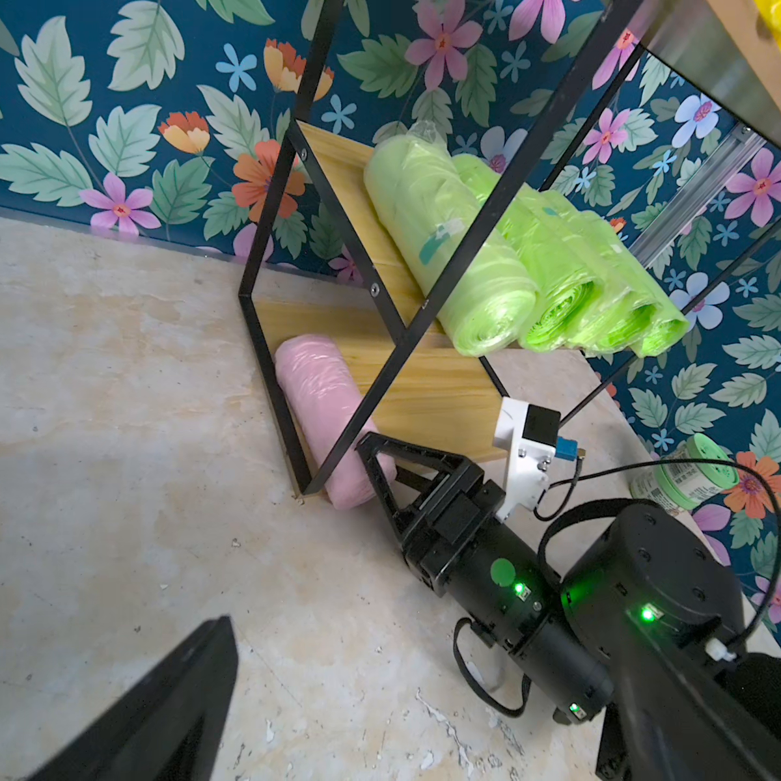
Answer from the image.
the pale pink roll at <312, 372> offset left or right (metres; use signs: + is right) ... -0.097
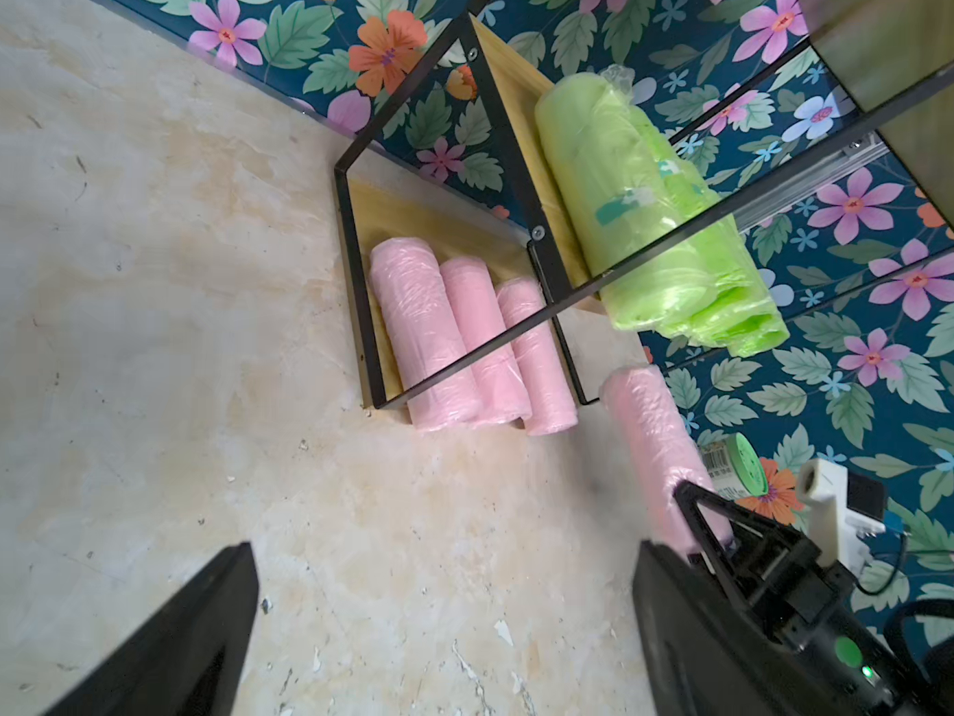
the pale pink roll at <405, 271> offset left or right (metres; positive means right) ... -0.037
